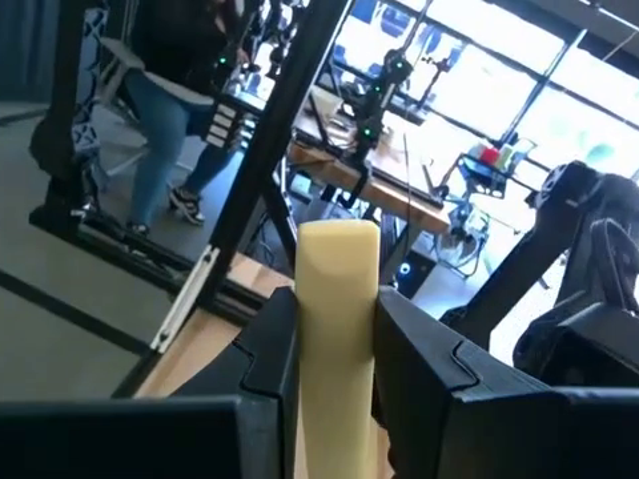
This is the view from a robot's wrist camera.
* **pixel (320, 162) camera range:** 5 feet
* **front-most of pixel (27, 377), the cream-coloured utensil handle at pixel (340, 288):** The cream-coloured utensil handle at pixel (340, 288)
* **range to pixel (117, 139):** 9 feet
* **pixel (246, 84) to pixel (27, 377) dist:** 4 feet
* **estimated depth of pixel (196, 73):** 6 feet
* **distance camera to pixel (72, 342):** 5 feet
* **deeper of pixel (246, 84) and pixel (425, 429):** Pixel (246, 84)
